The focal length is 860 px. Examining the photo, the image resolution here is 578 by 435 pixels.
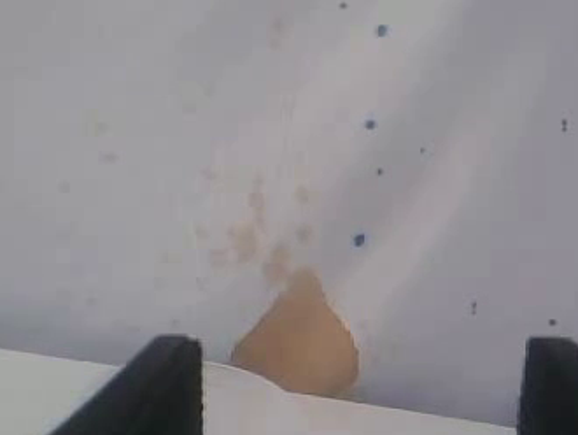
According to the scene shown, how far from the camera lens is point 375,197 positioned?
0.71m

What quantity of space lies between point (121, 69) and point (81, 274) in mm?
171

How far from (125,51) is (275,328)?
10.19 inches

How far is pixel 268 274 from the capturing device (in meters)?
0.73

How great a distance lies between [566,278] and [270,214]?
0.859 ft

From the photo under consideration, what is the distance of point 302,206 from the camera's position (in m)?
0.71

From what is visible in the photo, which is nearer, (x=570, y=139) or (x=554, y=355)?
(x=554, y=355)

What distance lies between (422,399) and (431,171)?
0.20 metres

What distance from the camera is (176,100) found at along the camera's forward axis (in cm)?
68.8

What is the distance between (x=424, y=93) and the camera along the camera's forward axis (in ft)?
2.27

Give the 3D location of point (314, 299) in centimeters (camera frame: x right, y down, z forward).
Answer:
(2.2, 6.8, 73.2)

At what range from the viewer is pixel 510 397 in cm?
76.3

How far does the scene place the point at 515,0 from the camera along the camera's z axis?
67.5cm

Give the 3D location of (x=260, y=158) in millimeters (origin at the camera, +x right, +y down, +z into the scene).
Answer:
(-23, -48, 702)

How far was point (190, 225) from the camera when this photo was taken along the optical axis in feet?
2.34

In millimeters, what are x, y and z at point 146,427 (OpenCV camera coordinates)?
(-15, 22, 94)

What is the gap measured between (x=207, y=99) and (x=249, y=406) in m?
0.24

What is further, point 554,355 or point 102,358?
point 102,358

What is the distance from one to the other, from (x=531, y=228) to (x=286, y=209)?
0.688ft

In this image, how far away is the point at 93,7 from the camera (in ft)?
2.19
